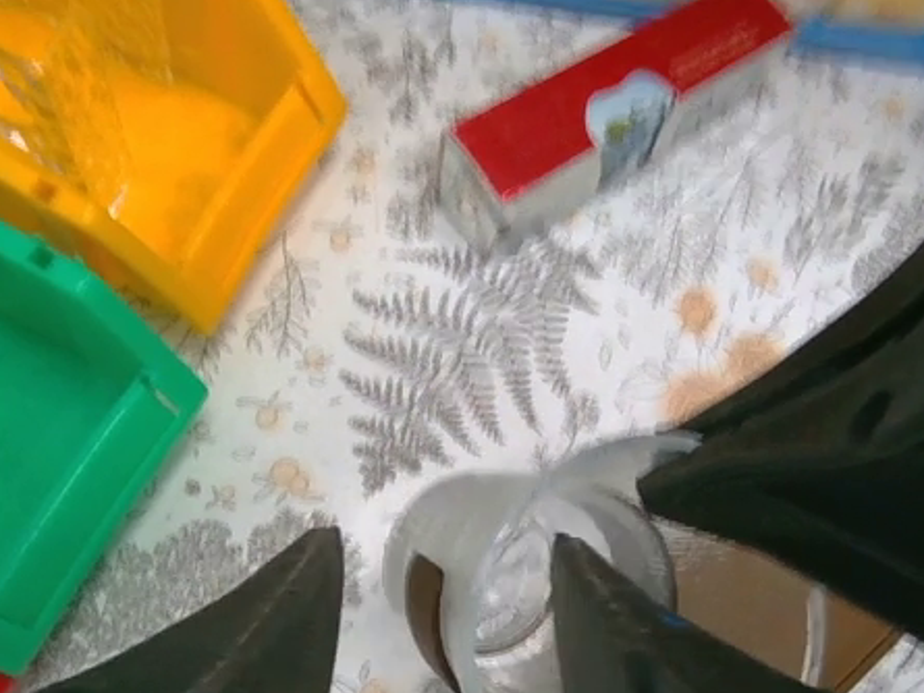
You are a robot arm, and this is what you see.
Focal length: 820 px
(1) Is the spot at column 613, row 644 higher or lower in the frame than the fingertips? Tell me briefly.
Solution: In the frame, the spot at column 613, row 644 appears lower than the fingertips.
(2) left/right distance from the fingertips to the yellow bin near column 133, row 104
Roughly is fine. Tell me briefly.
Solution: Around 6 inches to the left.
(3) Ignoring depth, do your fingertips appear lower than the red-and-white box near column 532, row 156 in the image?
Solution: Yes.
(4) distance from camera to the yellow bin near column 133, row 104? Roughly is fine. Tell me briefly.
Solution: Its depth is about 14 inches.
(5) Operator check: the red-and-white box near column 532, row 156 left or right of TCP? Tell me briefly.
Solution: The red-and-white box near column 532, row 156? right.
